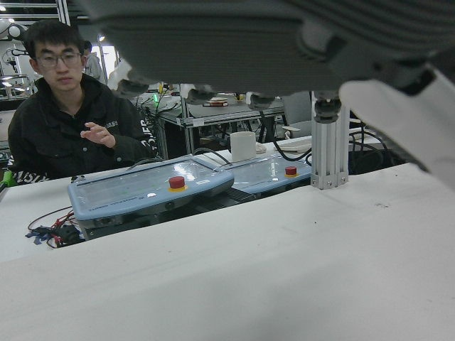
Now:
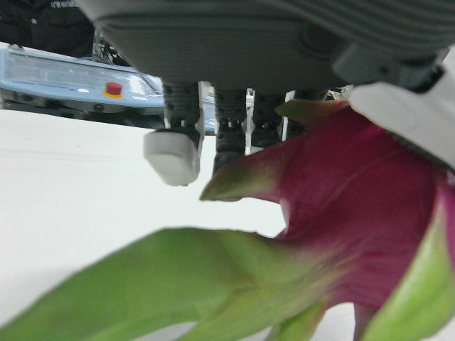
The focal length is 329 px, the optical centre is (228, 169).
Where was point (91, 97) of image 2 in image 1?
[160, 198]
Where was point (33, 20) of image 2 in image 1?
[84, 149]
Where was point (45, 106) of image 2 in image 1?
[123, 222]
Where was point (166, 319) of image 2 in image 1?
out of view
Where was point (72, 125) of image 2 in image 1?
[154, 232]
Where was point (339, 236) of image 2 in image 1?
out of view
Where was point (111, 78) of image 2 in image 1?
[169, 173]
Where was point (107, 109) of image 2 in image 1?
[178, 203]
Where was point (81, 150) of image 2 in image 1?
[172, 254]
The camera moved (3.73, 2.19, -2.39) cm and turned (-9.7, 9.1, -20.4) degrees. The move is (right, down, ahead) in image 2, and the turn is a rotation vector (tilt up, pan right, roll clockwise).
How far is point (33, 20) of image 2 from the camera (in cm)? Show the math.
In image 1: (84, 149)
Lens distortion: small
Without the rotation = (84, 149) rotated by (9.7, -9.1, 20.4) degrees = (39, 23)
Shift in x = 39 − 33 = 6 px, too small to triangulate
Estimated depth ≈ 121.1 cm
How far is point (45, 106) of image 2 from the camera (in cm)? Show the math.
In image 1: (123, 222)
Lens distortion: small
Without the rotation = (123, 222) rotated by (9.7, -9.1, 20.4) degrees = (60, 117)
Shift in x = 60 − 45 = 15 px
Pixels from centre = 60 − 228 = -168 px
Depth = (focal length × move right − pixels from centre × move ahead) ÷ shift = (329 × 3.73 − (-168) × (-2.39)) ÷ 15 = (1227.17 − 401.52) ÷ 15 = 825.65 ÷ 15 = 55.0 cm
